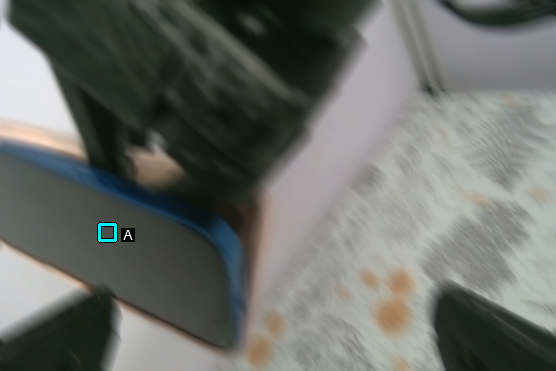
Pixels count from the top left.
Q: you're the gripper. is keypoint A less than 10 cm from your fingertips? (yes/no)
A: yes
